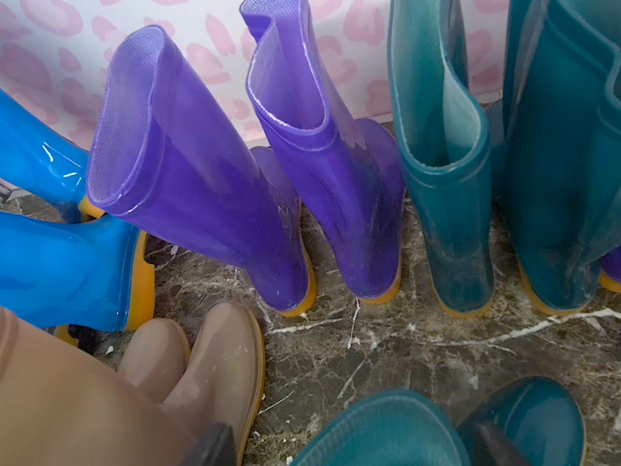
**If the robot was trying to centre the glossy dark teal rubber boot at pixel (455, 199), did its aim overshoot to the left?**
yes

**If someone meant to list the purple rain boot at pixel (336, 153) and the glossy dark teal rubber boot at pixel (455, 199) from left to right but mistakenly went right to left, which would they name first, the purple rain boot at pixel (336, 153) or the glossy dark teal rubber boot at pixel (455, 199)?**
the glossy dark teal rubber boot

